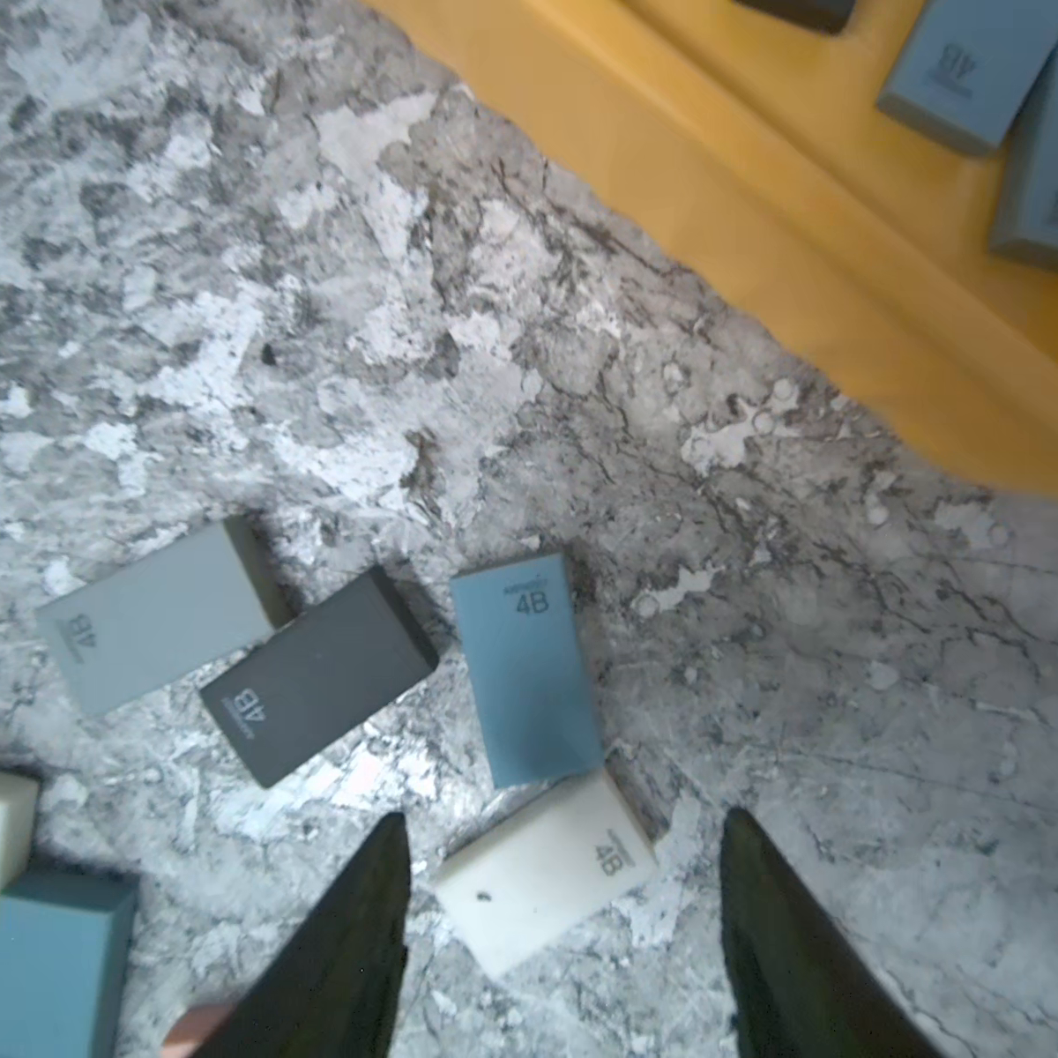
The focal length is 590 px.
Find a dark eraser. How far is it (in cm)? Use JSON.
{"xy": [352, 651], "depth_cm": 12.6}
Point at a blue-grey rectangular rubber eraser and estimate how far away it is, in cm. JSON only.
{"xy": [516, 622], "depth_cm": 12.6}
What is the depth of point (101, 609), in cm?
12.4
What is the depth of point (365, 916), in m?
0.07
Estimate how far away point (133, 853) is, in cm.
13.8
